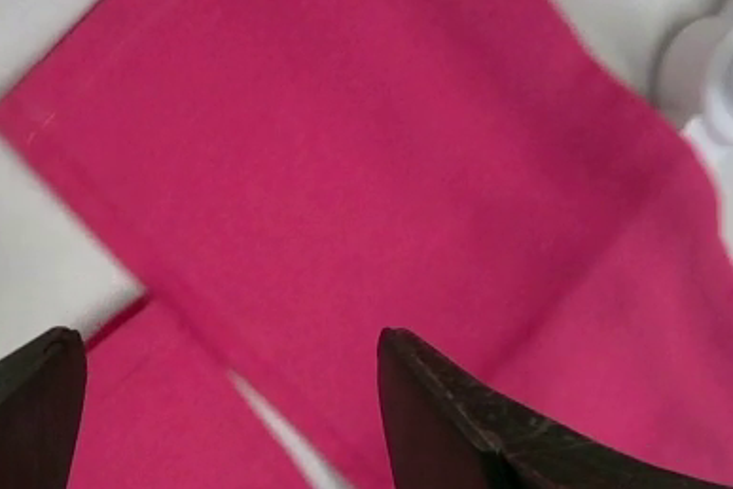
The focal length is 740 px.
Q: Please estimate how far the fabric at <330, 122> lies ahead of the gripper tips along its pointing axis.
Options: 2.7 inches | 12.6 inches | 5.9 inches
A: 5.9 inches
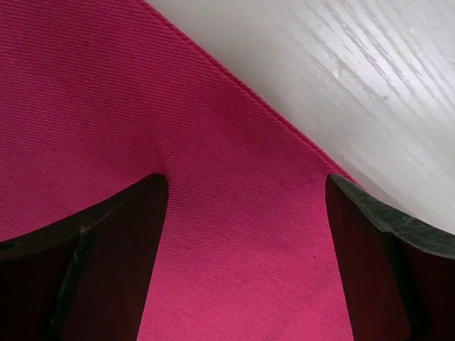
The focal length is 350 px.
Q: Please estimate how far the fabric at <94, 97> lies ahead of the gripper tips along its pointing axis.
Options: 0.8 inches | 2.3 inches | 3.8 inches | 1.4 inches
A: 0.8 inches
